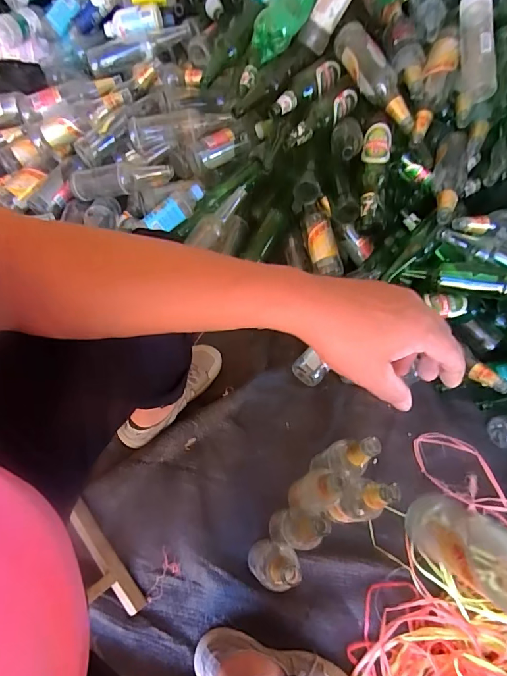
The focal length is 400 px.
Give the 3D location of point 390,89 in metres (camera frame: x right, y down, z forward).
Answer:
(0.286, -0.516, 0.905)

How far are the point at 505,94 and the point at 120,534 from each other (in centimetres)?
115.6

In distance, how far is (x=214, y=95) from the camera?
1.08m

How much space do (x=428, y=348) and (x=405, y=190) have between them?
789 millimetres

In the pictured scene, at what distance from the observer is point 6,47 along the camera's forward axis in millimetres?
1055

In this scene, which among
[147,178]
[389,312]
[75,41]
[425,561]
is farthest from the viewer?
[75,41]

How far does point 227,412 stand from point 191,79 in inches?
31.26

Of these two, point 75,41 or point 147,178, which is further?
point 75,41

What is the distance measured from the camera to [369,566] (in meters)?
0.73

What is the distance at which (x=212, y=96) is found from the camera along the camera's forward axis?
108.1 centimetres

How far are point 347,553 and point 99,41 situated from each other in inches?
53.06

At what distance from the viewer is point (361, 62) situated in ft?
3.11

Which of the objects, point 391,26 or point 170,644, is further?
point 391,26

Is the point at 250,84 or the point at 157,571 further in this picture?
the point at 250,84

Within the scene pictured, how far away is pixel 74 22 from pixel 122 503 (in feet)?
3.86

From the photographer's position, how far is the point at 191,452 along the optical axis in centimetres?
80.4

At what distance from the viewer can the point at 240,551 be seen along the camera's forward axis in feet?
2.34

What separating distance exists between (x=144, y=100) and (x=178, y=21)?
0.25 meters

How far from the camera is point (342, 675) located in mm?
635

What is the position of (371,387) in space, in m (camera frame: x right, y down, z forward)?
(0.097, 0.044, 0.334)

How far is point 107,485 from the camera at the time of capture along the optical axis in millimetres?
739

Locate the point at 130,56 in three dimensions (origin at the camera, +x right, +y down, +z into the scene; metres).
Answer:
(-0.312, -0.695, 1.055)

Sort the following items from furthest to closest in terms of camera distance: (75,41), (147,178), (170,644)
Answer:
(75,41) → (147,178) → (170,644)
